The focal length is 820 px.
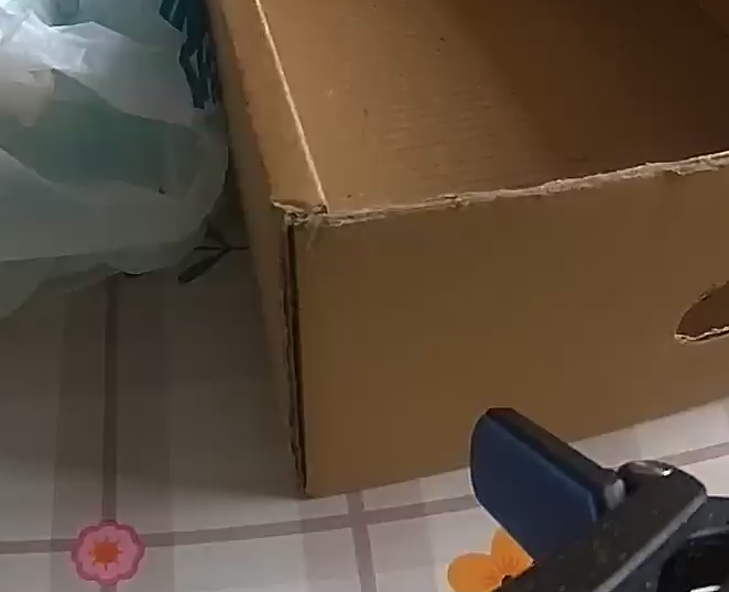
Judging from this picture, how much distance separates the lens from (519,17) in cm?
42.0

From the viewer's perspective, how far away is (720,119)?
37.0 cm

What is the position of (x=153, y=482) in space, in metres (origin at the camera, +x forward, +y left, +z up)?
(0.244, 0.063, -0.058)

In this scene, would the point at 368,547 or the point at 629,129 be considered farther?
the point at 629,129

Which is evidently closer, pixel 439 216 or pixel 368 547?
pixel 439 216

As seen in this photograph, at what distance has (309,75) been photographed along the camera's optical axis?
0.383 metres

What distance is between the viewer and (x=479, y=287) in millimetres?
180

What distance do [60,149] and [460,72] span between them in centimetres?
21.5

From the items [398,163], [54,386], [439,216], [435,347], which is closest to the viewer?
[439,216]

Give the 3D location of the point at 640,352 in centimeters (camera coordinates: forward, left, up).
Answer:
(22.5, -7.9, -1.7)

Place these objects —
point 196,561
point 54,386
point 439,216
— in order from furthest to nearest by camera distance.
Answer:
point 54,386 → point 196,561 → point 439,216

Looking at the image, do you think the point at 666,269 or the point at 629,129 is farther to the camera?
the point at 629,129

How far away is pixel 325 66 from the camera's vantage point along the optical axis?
0.387 meters

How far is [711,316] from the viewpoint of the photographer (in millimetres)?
242

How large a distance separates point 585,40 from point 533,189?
0.921 ft

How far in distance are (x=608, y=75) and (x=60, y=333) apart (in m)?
0.283

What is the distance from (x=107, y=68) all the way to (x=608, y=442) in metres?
0.198

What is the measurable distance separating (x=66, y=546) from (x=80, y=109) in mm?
133

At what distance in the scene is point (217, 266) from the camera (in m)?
0.303

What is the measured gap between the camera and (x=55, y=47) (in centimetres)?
22.1

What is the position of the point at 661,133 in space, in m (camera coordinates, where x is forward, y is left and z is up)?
(0.361, -0.140, 0.072)

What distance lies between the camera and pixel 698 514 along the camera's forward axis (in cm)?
8.1

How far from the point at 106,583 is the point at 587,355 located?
149mm
